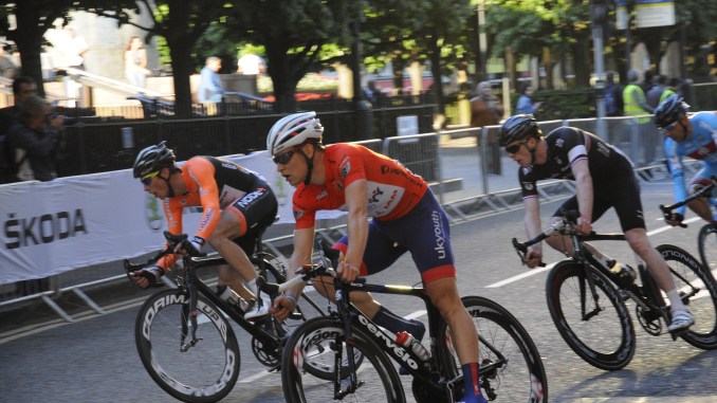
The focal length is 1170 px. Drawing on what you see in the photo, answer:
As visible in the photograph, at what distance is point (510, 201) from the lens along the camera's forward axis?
18391mm

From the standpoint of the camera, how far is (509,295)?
1016 cm

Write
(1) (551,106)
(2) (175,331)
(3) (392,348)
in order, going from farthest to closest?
1. (1) (551,106)
2. (2) (175,331)
3. (3) (392,348)

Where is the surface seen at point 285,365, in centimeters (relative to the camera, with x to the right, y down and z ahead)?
(-32, 71, 509)

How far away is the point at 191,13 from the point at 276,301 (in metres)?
16.0

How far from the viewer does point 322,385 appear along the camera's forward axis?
5.46m

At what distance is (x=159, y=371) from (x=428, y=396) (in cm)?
188

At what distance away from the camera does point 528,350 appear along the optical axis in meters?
5.78

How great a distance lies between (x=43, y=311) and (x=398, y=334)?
615 centimetres

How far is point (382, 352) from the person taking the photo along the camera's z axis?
5.30m

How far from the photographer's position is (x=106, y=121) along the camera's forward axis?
14.7 metres

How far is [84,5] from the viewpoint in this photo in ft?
60.1

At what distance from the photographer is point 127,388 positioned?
298 inches

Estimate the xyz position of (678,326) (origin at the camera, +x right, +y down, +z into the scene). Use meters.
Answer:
(1.97, 0.77, 7.22)

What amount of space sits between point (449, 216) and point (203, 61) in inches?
542

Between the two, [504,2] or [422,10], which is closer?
[422,10]

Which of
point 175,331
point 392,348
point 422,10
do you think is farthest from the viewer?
point 422,10

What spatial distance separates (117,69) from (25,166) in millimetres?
22134

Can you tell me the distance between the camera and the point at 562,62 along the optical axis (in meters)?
56.5

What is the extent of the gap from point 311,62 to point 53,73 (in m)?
6.55

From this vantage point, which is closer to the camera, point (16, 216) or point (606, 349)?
point (606, 349)

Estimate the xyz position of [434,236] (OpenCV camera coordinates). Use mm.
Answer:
(370, 171, 5730)
